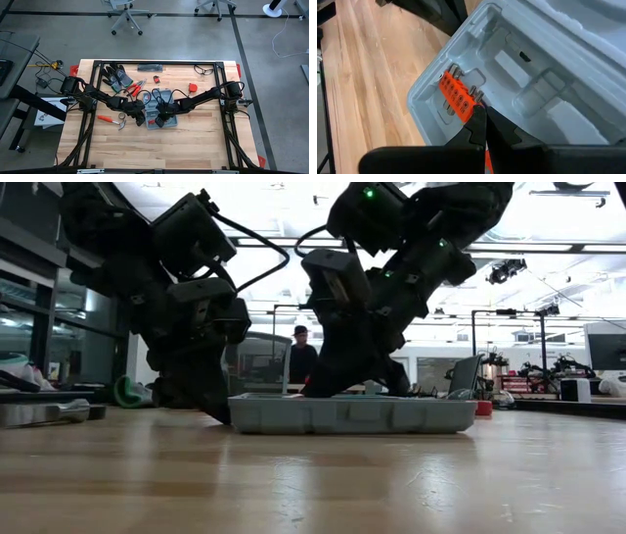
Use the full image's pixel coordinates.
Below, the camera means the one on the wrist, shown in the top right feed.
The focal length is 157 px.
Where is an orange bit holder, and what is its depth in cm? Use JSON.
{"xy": [457, 97], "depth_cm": 12.1}
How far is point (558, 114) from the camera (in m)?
0.094
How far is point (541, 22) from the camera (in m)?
0.099
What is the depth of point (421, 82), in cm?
14.3
